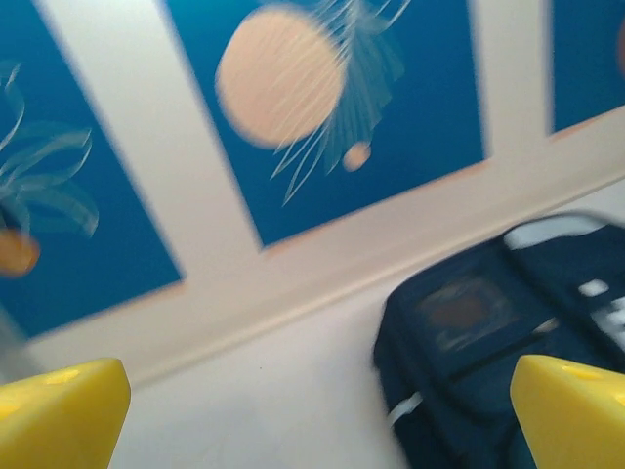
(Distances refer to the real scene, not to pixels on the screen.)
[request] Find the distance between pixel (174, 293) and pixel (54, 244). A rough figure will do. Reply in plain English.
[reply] About 178 mm.
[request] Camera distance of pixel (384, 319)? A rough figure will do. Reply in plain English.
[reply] 447 mm, roughly.
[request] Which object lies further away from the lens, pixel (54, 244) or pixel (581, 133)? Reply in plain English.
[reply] Pixel (581, 133) sits farther back.
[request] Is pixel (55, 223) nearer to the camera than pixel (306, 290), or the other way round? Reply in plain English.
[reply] Pretty sure it's pixel (55, 223).
